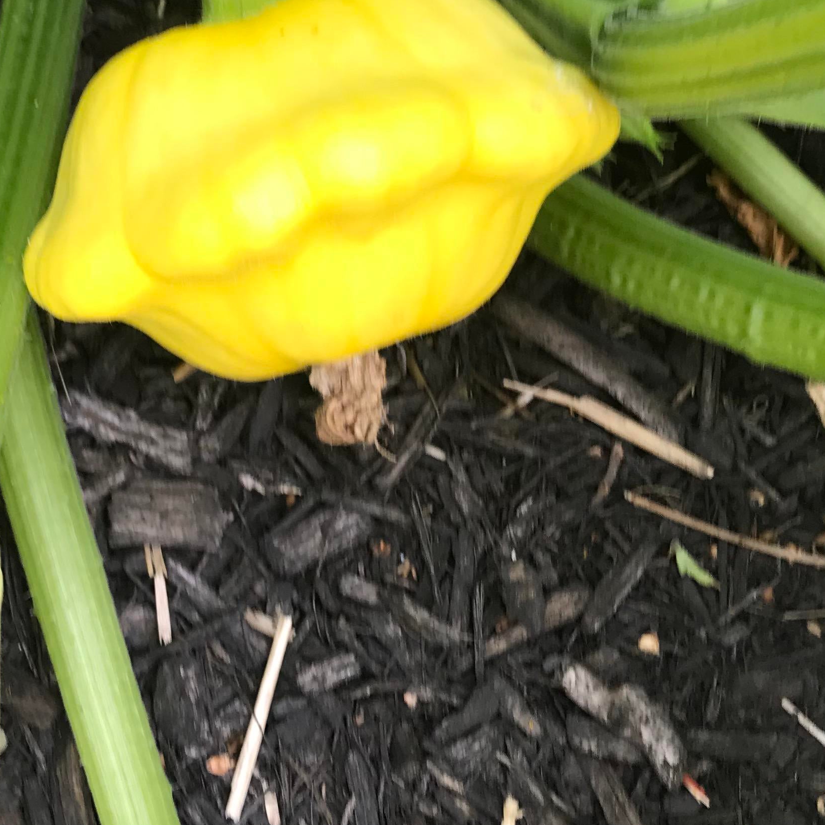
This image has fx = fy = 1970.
**Along whichever side is longest, how long is the yellow scallop squash? Report lengths in m. No need to be exact.**
~0.10 m

**How long is the straw piece at [614, 426] in actual size? Report lengths in m. No need to be exact.**
~0.05 m

**Report the depth value at the straw piece at [614, 426]. Report lengths in m. No need to be exact.**
~0.42 m

